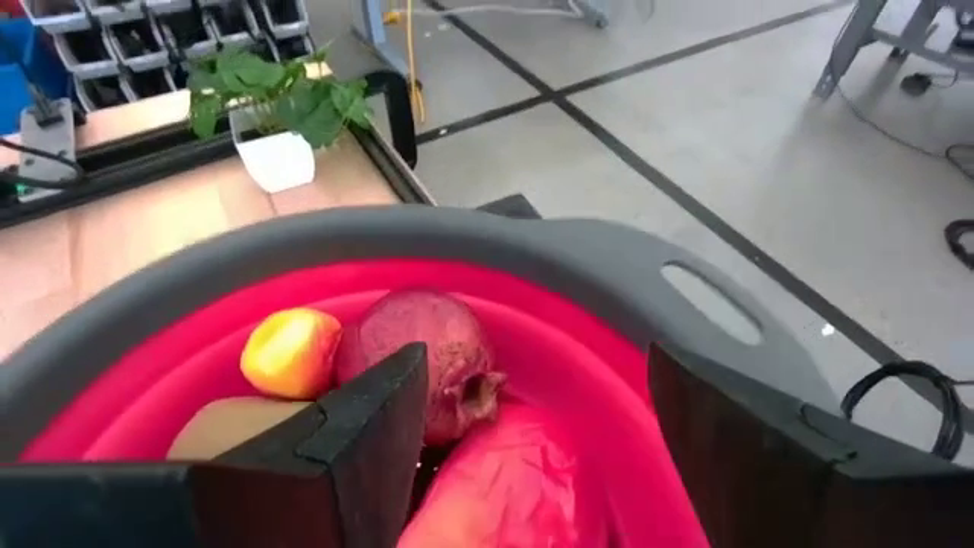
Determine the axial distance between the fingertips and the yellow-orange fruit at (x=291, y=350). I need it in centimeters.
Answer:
3.2 cm ahead.
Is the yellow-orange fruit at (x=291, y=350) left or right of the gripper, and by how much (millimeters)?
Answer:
Roughly 69 mm to the left.
